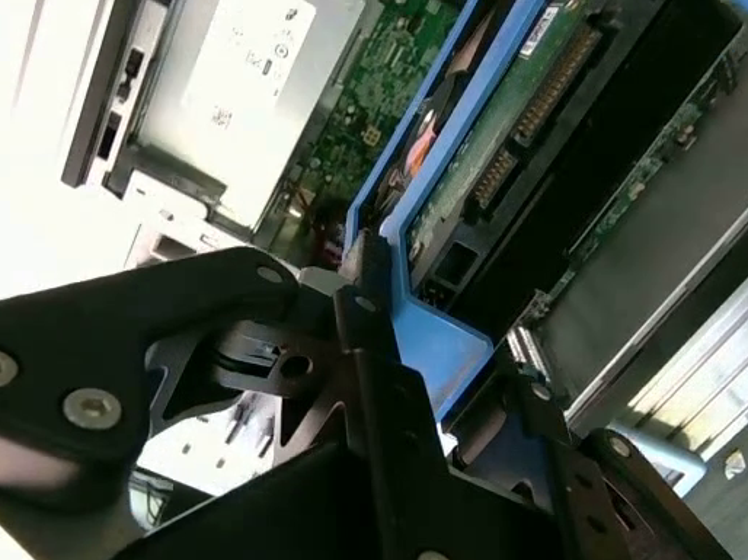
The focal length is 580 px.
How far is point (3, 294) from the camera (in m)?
0.526
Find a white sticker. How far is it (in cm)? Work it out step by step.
Pixel: (258, 31)
Edges: (205, 39), (289, 75)
Span in pixels = sqrt((289 - 205)^2 + (75 - 39)^2) = 91 px
Real span: about 4.4 cm
Distance from the camera = focal length * real span / span in pixels = 580 * 4.4 / 91 = 28.0 cm
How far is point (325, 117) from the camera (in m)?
0.437
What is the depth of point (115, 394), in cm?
7.1
